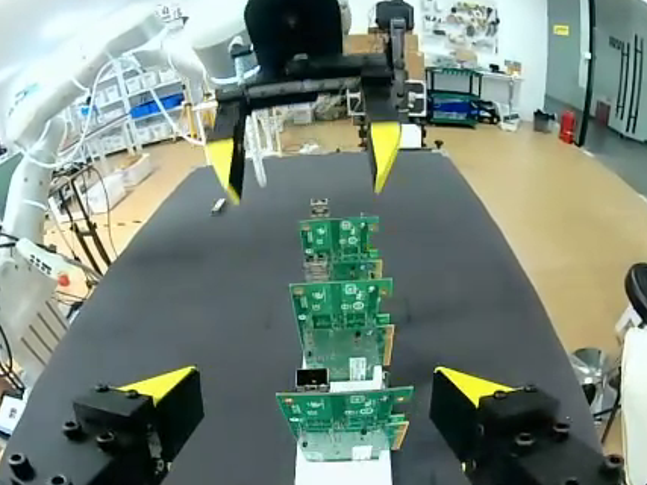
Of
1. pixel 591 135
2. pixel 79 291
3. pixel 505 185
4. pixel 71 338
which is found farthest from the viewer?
pixel 591 135

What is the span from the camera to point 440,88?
11.289 ft

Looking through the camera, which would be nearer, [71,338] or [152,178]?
[71,338]

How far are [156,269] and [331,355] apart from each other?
0.368 meters

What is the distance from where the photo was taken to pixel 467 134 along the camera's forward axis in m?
3.259

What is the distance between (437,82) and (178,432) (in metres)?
4.149

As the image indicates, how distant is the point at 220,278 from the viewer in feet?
1.447

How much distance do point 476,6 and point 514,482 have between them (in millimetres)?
4500

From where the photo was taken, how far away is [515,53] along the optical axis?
122.92 inches

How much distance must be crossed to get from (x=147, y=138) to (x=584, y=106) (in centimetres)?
603.5

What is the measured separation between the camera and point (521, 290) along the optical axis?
14.12 inches

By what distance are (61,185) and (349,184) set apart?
134.7 cm

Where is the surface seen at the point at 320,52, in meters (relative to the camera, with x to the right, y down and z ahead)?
(-0.003, -0.145, 0.214)

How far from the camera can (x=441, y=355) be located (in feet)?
0.990

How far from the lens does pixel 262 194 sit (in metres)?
0.641

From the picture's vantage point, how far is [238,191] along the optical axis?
0.648 feet

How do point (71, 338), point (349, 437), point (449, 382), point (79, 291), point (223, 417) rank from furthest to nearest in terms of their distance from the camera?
point (79, 291), point (71, 338), point (223, 417), point (349, 437), point (449, 382)

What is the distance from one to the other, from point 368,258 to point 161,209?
54.9 centimetres

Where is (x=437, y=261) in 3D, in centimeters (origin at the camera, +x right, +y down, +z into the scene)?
(15.8, 2.5, 42.6)

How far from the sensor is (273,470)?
8.59 inches

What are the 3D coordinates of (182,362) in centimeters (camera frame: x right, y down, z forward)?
(-16.2, 13.5, 32.2)

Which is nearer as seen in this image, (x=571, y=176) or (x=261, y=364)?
(x=261, y=364)

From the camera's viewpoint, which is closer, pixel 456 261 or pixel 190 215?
pixel 456 261
